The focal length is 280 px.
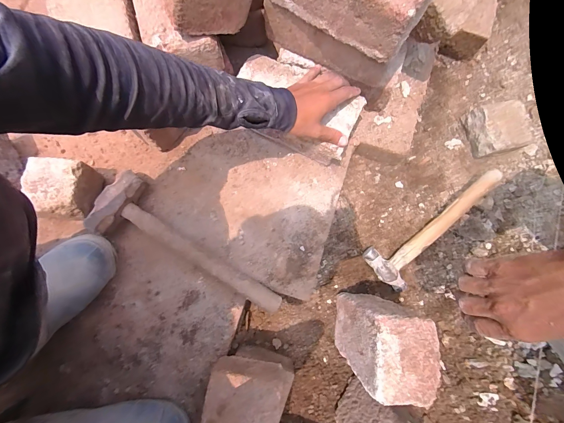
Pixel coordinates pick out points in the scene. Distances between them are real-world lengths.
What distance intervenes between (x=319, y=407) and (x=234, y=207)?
0.41 meters

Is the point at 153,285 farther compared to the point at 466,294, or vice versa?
the point at 153,285

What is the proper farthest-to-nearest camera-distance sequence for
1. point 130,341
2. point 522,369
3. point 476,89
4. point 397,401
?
point 476,89 → point 522,369 → point 130,341 → point 397,401

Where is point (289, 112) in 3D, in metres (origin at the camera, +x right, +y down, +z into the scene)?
(0.010, -0.136, 0.379)

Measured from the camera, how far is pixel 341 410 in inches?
18.96

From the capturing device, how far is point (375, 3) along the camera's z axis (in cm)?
31.5

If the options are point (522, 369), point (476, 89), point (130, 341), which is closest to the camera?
point (130, 341)

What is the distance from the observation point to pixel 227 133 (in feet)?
1.77

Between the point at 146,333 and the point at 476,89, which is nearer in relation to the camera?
the point at 146,333

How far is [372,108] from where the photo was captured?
21.24 inches

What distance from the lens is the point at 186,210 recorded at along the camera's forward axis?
1.662 feet

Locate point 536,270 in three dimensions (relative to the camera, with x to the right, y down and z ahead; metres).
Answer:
(0.259, 0.061, 0.282)

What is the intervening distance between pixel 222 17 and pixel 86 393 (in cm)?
59.9

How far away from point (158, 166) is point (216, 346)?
13.35 inches

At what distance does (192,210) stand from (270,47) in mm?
375

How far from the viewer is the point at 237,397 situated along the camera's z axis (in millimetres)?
373

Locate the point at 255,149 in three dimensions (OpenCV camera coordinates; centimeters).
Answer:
(-5.1, -12.0, 53.4)

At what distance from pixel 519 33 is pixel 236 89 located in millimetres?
811

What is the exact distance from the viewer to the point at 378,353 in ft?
1.10

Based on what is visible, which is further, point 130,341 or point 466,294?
point 130,341

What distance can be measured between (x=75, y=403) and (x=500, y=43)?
3.754 ft

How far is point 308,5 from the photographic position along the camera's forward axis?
1.203 ft

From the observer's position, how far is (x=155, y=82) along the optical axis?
254 millimetres
